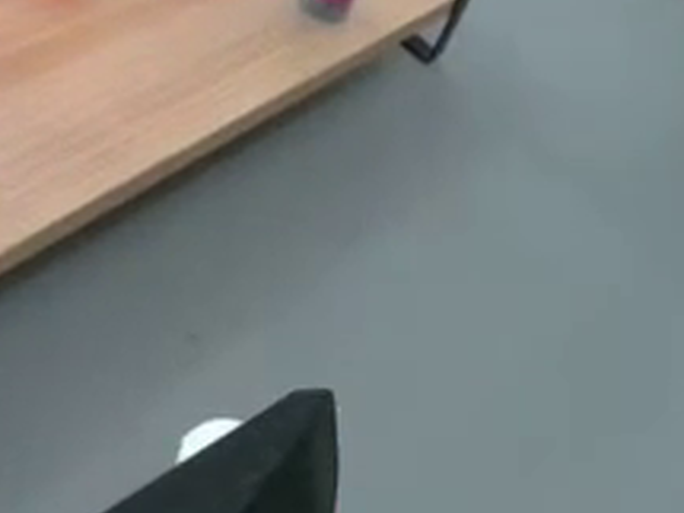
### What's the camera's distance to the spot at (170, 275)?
about 15.8 inches

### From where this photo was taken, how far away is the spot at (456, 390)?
about 16.2 inches

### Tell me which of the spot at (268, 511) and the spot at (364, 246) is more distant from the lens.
the spot at (364, 246)

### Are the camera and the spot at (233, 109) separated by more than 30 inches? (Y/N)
N

